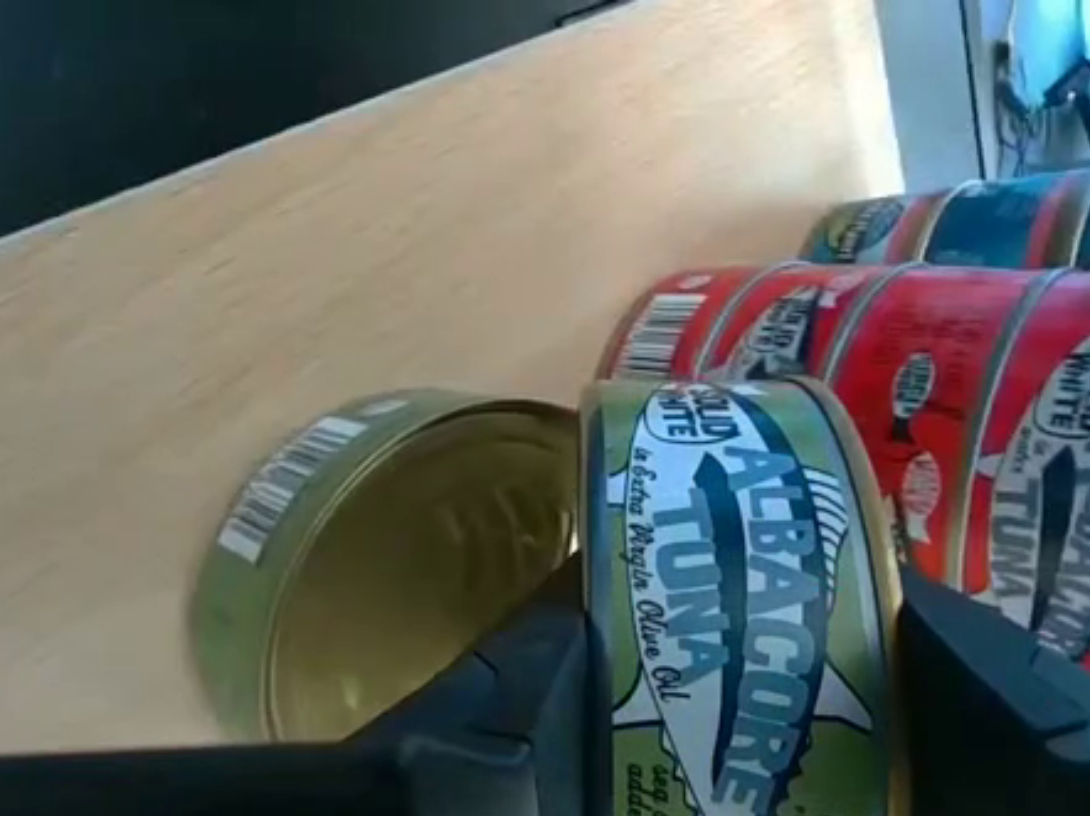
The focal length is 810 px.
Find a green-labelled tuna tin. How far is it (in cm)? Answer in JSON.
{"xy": [395, 531], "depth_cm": 13.0}
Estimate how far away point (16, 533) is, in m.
0.118
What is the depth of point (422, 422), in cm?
13.0
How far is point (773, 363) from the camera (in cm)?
16.1
